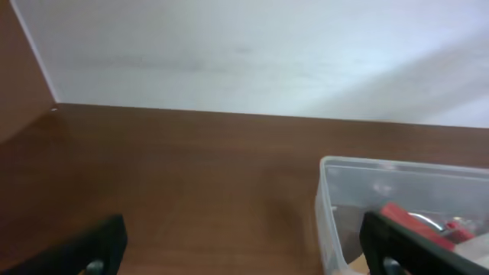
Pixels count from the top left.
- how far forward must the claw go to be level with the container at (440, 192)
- Still 0.247 m.
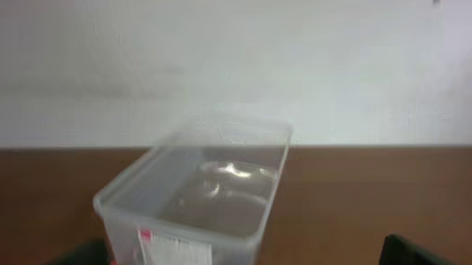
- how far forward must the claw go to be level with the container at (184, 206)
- Still 0.298 m.
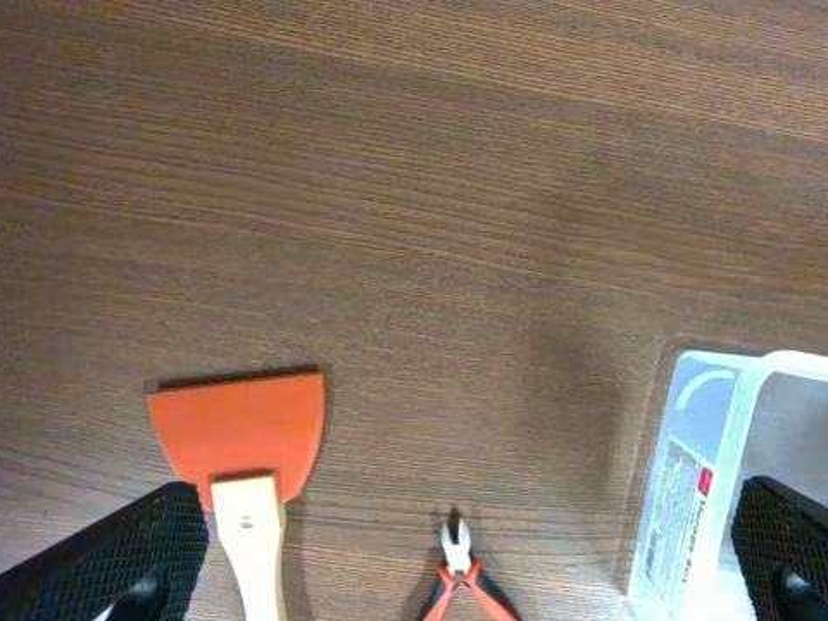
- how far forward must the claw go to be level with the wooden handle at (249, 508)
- Still 0.159 m.
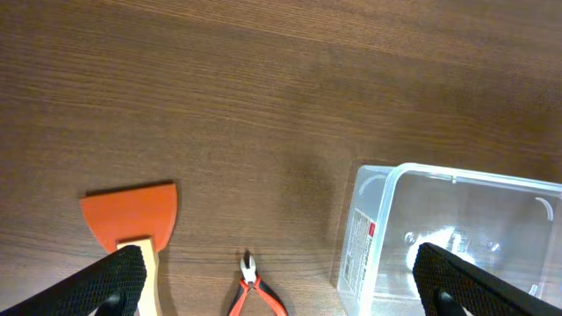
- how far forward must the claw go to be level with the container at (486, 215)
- Still 0.227 m.
